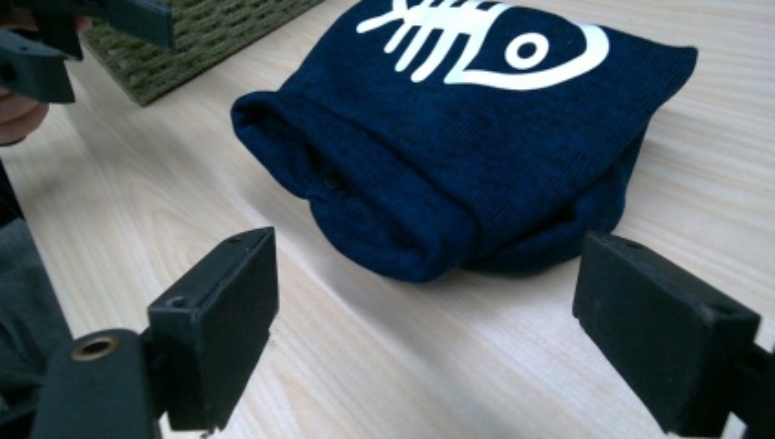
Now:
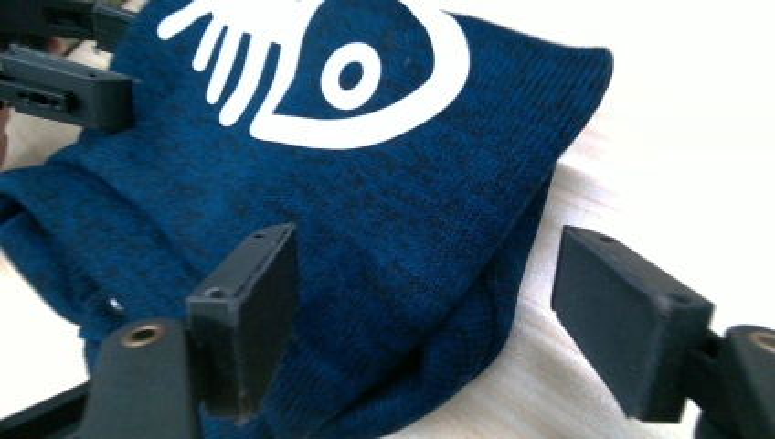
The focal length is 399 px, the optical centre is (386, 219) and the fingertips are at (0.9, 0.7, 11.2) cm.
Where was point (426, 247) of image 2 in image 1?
[585, 136]
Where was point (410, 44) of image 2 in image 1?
[569, 34]
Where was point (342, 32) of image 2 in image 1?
[521, 26]
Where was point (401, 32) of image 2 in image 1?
[563, 28]
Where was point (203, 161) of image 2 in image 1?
[399, 101]
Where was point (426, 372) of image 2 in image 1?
[580, 215]
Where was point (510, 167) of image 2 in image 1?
[640, 97]
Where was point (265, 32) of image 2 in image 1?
[455, 27]
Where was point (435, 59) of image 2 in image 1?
[587, 43]
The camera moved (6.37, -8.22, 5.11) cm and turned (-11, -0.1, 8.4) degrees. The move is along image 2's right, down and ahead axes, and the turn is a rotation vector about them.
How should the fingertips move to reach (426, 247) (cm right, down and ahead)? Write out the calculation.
In image 1: (585, 136)
Lens distortion: small
With the camera's turn undone = (585, 136) rotated by (11, 0.1, -8.4) degrees = (579, 21)
Parallax in y = 21 − 247 = -226 px
Pixels from centre = 21 − 219 = -198 px
Depth = (focal length × move down − pixels from centre × move ahead) ÷ parallax = (399 × (-8.22) − (-198) × 5.11) ÷ (-226) = (-3279.78 − (-1011.78)) ÷ (-226) = -2268 ÷ (-226) = 10.0 cm
Right of the camera = (x − centre x) × depth ÷ focal length = (426 − 386) × 10.0 ÷ 399 = 1.0 cm
Down from the camera = (y − centre y) × depth ÷ focal length = (247 − 219) × 10.0 ÷ 399 = 0.7 cm
From the fingertips = (right, down, depth) − fingertips = (1.0, 0.7, 10.0) − (0.9, 0.7, 11.2) = (0.1, 0.0, -1.2) cm
Would the fingertips close on that exact spot? yes
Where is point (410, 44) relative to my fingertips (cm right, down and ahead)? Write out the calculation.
In image 1: (569, 34)
Lens distortion: small
With the camera's turn undone = (569, 34) rotated by (11, 0.1, -8.4) degrees = (554, -99)
Parallax in x = 554 − 410 = 144 px
Pixels from centre = 554 − 386 = 168 px
Depth = (focal length × move right − pixels from centre × move ahead) ÷ parallax = (399 × 6.37 − 168 × 5.11) ÷ 144 = (2541.63 − 858.48) ÷ 144 = 1683.15 ÷ 144 = 11.7 cm
Right of the camera = (x − centre x) × depth ÷ focal length = (410 − 386) × 11.7 ÷ 399 = 0.7 cm
Down from the camera = (y − centre y) × depth ÷ focal length = (44 − 219) × 11.7 ÷ 399 = -5.1 cm
From the fingertips = (right, down, depth) − fingertips = (0.7, -5.1, 11.7) − (0.9, 0.7, 11.2) = (-0.2, -5.8, 0.5) cm
Would the fingertips close on that exact spot? no
